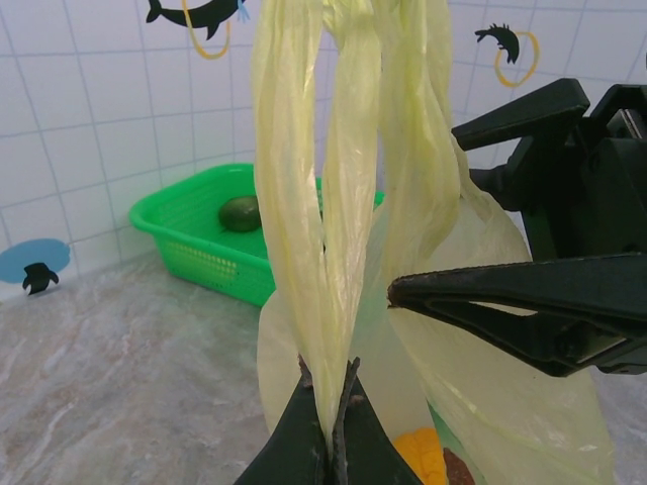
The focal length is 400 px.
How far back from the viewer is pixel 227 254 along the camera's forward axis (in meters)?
0.443

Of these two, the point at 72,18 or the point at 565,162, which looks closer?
the point at 565,162

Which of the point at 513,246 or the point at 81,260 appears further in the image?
the point at 81,260

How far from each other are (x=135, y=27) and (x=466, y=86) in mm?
530

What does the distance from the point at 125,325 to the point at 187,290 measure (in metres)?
0.090

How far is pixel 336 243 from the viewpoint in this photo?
0.278 ft

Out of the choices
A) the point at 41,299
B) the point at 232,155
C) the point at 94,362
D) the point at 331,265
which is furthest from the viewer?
the point at 232,155

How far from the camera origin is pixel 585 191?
6.03 inches

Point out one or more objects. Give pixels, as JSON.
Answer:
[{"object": "orange fruit", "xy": [421, 455]}]

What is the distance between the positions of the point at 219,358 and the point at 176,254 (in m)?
0.155

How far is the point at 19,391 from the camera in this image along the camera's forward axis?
38.3 centimetres

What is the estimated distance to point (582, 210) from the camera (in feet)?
0.511

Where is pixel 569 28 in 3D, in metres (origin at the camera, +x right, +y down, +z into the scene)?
(0.358, -0.312, 0.567)

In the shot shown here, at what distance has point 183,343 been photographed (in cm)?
45.0

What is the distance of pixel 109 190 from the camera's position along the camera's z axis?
0.561 metres

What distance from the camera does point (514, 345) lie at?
5.86 inches

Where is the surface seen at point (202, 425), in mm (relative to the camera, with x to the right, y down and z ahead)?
(-110, 167, 363)

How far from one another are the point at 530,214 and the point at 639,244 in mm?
63
